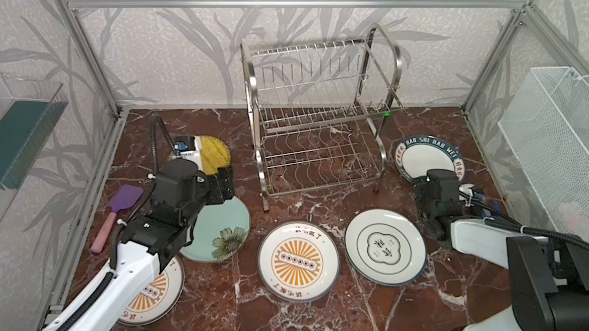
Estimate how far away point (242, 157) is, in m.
1.11
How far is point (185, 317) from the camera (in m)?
0.83
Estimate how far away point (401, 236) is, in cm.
94.3
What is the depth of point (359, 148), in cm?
109.6
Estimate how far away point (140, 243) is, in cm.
55.3
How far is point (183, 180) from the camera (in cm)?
59.9
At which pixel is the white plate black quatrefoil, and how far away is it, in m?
(386, 247), 0.928 m
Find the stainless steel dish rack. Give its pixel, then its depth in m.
(316, 121), 0.762 m
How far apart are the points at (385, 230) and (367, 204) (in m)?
0.09
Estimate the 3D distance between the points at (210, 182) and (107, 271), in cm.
26.1
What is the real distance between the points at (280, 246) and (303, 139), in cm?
36.4
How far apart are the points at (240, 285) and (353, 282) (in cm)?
26.6
